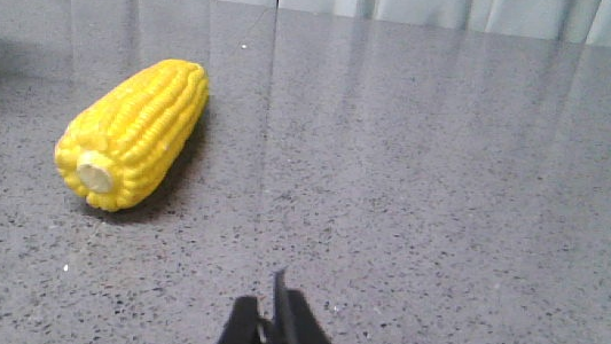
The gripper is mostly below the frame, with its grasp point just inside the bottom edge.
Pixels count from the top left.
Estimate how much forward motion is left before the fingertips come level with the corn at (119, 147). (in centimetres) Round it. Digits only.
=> 15
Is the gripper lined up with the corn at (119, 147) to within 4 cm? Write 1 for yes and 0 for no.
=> 0
